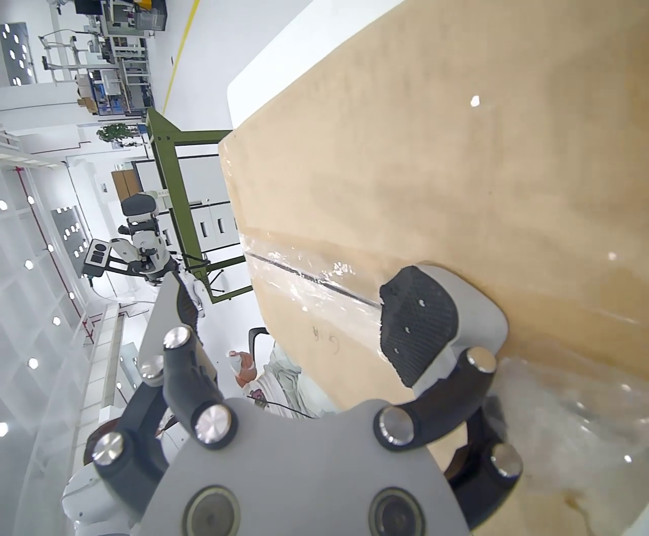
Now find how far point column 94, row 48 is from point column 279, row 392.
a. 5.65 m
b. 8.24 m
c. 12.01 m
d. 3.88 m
a
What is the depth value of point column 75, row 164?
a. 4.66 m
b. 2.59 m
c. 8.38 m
a
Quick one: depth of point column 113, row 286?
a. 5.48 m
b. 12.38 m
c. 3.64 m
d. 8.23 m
a
